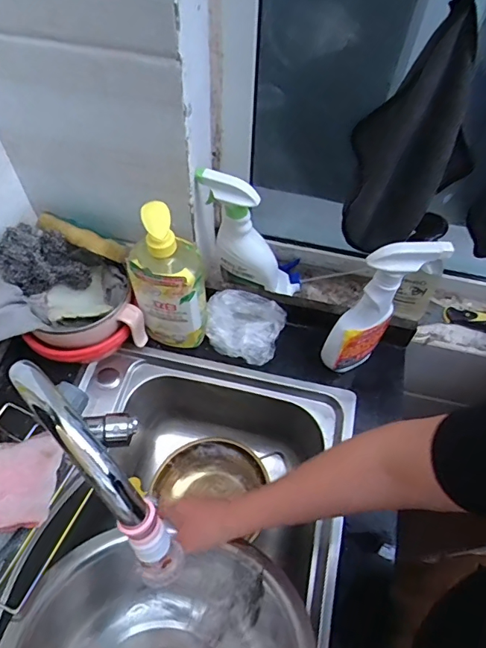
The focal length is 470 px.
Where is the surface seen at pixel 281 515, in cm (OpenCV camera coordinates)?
(4.0, 20.0, 49.2)

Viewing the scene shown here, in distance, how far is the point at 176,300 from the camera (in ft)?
2.076

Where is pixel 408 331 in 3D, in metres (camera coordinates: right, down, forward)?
(0.258, 0.012, 0.736)

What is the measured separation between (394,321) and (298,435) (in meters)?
0.260

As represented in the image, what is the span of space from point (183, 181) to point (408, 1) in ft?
1.293

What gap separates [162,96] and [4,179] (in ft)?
0.884

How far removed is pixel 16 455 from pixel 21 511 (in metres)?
0.069

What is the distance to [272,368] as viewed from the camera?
730 millimetres

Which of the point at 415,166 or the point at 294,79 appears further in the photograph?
the point at 294,79

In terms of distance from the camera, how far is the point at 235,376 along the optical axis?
72.6 centimetres

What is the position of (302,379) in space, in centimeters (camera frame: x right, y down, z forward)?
(9.0, 8.4, 71.6)

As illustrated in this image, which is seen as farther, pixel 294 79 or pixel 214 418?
pixel 294 79

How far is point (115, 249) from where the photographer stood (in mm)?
667

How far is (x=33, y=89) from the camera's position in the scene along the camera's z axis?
52.4cm

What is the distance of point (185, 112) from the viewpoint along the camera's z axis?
515mm

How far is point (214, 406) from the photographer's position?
84.0cm

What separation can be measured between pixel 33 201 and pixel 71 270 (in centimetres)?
13.1

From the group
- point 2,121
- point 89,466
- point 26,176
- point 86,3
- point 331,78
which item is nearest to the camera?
point 89,466

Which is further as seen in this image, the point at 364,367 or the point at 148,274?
the point at 364,367

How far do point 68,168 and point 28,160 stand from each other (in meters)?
0.058

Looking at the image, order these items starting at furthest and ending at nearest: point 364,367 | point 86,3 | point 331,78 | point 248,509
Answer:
point 331,78 > point 364,367 > point 248,509 > point 86,3

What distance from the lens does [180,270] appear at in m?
0.617

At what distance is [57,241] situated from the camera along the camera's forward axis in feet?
2.088
